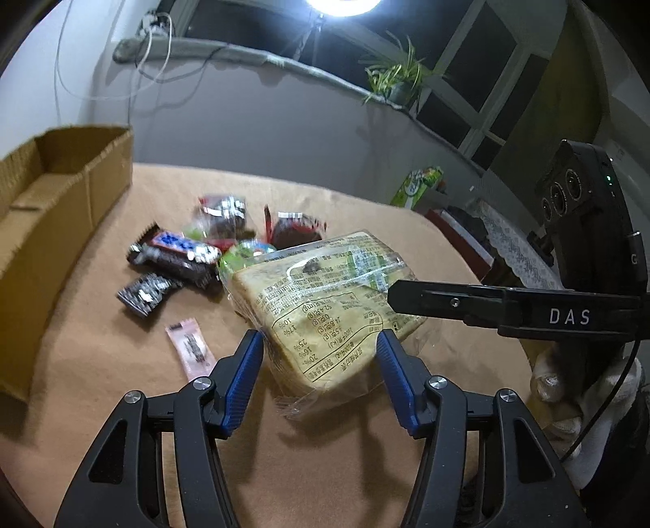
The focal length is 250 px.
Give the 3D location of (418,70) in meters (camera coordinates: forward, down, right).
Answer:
(0.555, -0.632, 0.311)

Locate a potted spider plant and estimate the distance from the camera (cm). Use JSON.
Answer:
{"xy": [396, 79], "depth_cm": 54.0}

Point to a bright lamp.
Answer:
(343, 5)

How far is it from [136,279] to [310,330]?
0.443 ft

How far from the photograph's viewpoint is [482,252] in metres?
0.781

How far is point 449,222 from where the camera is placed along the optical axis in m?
0.849

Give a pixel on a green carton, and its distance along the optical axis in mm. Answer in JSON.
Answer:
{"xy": [416, 187], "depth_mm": 865}

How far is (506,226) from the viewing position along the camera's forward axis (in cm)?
96.7

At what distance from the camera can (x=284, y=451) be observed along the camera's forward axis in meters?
0.112

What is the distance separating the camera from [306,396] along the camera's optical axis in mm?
96

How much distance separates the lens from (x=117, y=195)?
0.176 metres

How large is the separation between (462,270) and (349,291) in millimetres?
345

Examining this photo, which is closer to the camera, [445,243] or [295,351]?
[295,351]

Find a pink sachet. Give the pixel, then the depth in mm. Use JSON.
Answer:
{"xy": [190, 349], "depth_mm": 130}

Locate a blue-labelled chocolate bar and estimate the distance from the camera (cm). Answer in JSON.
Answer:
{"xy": [178, 247], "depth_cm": 16.1}

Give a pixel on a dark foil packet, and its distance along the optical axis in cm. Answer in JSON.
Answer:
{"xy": [142, 294], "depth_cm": 13.0}

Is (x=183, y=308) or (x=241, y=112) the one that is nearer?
(x=183, y=308)

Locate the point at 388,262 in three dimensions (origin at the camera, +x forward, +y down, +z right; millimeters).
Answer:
(161, -5, 45)

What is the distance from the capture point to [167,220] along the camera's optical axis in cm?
19.7

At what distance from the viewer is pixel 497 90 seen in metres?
1.285

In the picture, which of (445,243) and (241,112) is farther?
(241,112)

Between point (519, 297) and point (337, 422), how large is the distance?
126 mm

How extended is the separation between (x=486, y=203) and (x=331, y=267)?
4.276 ft
